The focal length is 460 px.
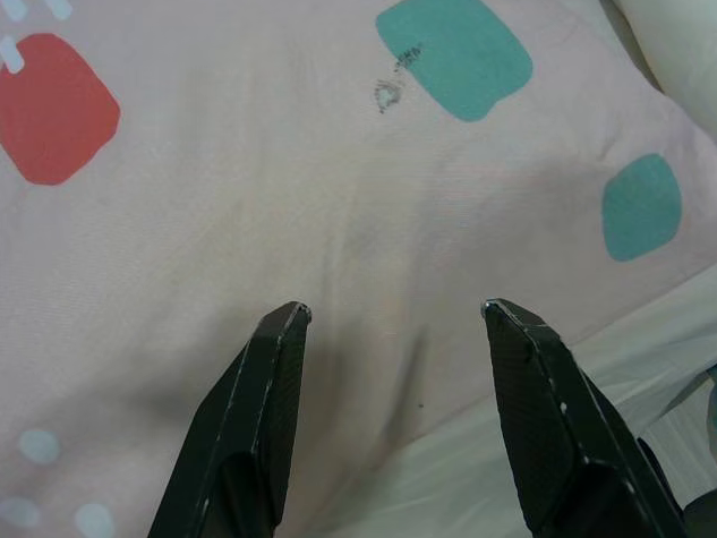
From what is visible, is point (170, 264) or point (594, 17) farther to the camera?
point (594, 17)

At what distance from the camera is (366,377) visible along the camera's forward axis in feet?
0.54

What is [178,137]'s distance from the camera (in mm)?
145

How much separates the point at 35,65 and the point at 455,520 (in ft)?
1.05

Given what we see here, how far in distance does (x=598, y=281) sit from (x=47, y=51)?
0.742ft

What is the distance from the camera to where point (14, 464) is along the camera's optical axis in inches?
5.35

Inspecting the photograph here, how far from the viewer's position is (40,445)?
136mm

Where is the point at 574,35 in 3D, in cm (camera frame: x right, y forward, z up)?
(8.8, 18.3, 9.5)

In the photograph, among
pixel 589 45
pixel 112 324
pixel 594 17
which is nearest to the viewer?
pixel 112 324

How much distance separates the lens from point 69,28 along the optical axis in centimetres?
15.9

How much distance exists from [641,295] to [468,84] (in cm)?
13.0

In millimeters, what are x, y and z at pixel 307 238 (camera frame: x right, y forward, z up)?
(-16, 145, 10)

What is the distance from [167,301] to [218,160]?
4.7 cm

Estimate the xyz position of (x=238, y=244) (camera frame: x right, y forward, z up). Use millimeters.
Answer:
(-37, 142, 8)

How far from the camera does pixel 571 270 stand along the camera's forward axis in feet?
0.60

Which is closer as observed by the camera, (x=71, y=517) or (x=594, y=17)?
(x=71, y=517)

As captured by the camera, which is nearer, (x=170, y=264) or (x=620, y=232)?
(x=170, y=264)

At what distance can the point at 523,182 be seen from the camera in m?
0.16

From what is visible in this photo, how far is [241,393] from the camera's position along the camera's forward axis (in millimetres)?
78

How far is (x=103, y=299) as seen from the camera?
5.35 inches

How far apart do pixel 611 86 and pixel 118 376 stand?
0.20 metres

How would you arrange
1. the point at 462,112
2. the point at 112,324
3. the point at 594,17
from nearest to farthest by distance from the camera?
the point at 112,324
the point at 462,112
the point at 594,17

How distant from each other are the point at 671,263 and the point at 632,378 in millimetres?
94
